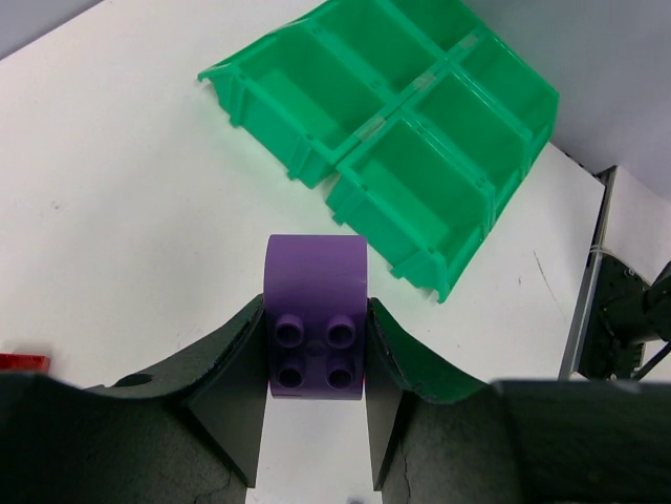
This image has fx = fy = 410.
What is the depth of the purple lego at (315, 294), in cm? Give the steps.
Physical size ≈ 5.4 cm
Edge pixels: (315, 235), (315, 398)
Size in pixels = 398 - 235 = 163 px
Distance from the camera = focal length × physical size / size in pixels = 410 × 5.4 / 163 = 13.6 cm
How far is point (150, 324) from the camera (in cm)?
36.3
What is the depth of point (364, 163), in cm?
50.3
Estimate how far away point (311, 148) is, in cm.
40.0
